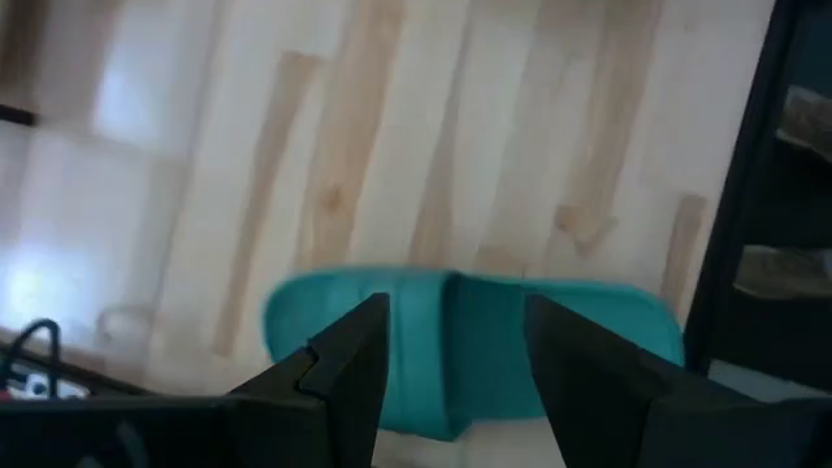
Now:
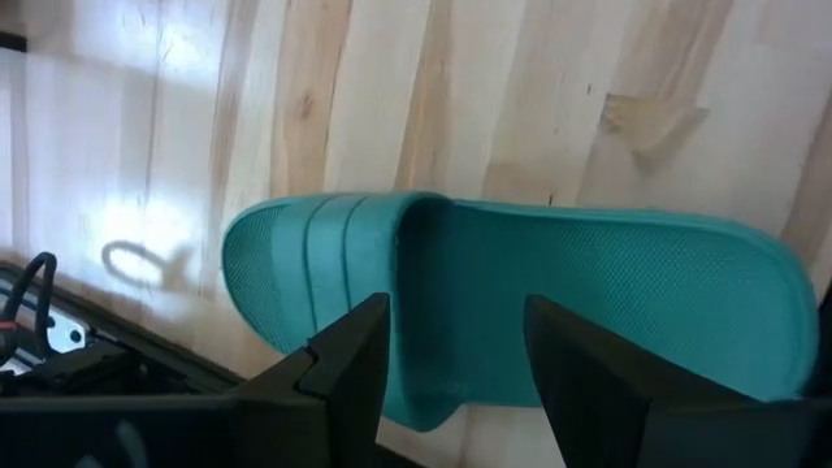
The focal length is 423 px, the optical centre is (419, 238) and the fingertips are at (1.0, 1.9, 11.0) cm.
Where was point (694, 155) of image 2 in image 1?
[611, 247]
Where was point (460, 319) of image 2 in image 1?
[471, 357]
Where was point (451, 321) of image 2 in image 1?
[465, 360]
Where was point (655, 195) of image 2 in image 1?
[589, 271]
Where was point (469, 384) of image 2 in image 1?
[478, 403]
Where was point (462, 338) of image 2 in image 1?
[472, 371]
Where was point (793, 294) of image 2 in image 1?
[670, 331]
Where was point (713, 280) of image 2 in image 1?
[628, 323]
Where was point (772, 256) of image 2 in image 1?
[658, 308]
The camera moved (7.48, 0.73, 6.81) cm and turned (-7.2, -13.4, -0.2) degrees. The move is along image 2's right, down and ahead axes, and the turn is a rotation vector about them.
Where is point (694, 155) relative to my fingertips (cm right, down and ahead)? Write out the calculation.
Match in image 1: (611, 247)
Lens distortion: small
With the camera's turn undone = (611, 247) rotated by (7.2, 13.4, 0.2) degrees = (749, 192)
Shift in x = 749 − 694 = 55 px
Pixels from centre = 749 − 419 = 330 px
Depth = (focal length × move right − pixels from centre × move ahead) ÷ shift = (423 × 7.48 − 330 × 6.81) ÷ 55 = (3164.04 − 2247.3) ÷ 55 = 916.74 ÷ 55 = 16.7 cm
Right of the camera ≈ 11.0 cm
Down from the camera ≈ -3.3 cm
Offset = (right, down, depth) − fingertips = (11.0, -3.3, 16.7) − (1.0, 1.9, 11.0) = (10.0, -5.2, 5.7) cm
If I closed now, would that point be between the fingertips? no
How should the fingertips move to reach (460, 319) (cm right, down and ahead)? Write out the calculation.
Match in image 1: (471, 357)
Lens distortion: small
With the camera's turn undone = (471, 357) rotated by (7.2, 13.4, 0.2) degrees = (573, 307)
Shift in x = 573 − 460 = 113 px
Pixels from centre = 573 − 419 = 154 px
Depth = (focal length × move right − pixels from centre × move ahead) ÷ shift = (423 × 7.48 − 154 × 6.81) ÷ 113 = (3164.04 − 1048.74) ÷ 113 = 2115.3 ÷ 113 = 18.7 cm
Right of the camera = (x − centre x) × depth ÷ focal length = (460 − 419) × 18.7 ÷ 423 = 1.8 cm
Down from the camera = (y − centre y) × depth ÷ focal length = (319 − 238) × 18.7 ÷ 423 = 3.6 cm
Offset = (right, down, depth) − fingertips = (1.8, 3.6, 18.7) − (1.0, 1.9, 11.0) = (0.8, 1.7, 7.7) cm
If I closed now, would that point be between the fingertips? no
